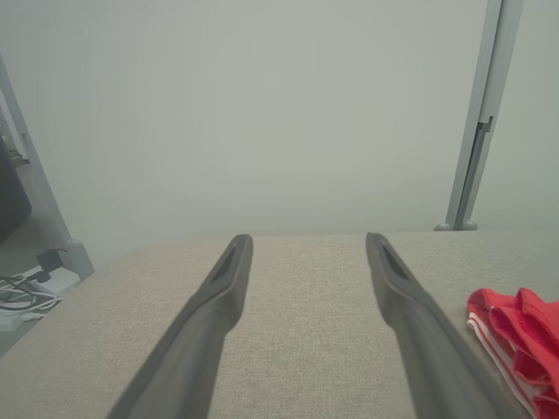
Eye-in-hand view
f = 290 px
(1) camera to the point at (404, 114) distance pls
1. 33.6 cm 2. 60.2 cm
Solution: 2
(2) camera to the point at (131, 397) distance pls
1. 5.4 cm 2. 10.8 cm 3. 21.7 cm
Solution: 1
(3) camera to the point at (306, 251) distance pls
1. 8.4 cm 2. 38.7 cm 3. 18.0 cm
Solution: 2
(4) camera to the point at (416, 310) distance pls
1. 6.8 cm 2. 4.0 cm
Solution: 1
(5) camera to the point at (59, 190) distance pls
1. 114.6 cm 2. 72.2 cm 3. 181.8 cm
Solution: 2
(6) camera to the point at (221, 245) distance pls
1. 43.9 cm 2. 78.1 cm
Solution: 1
